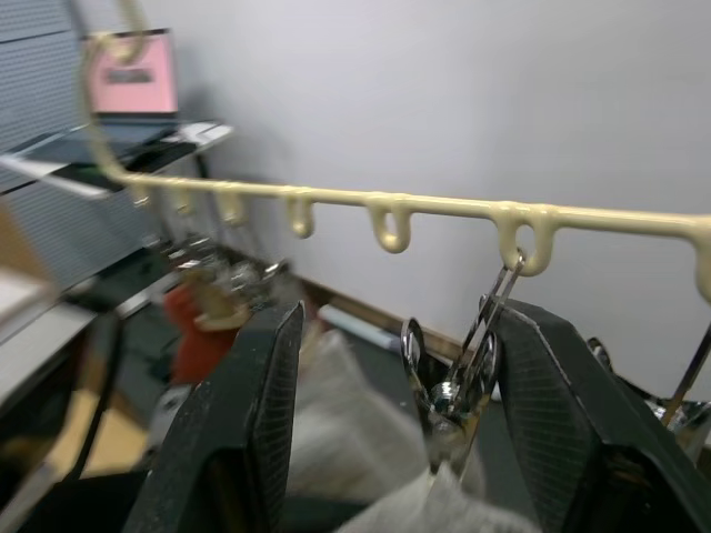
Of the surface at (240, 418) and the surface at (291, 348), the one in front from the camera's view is the surface at (240, 418).
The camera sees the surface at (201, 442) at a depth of 60 millimeters.
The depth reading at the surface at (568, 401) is 65 millimeters.
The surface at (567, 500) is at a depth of 65 millimeters.
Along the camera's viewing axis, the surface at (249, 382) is 69 millimeters out.
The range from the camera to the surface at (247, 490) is 62 millimeters.
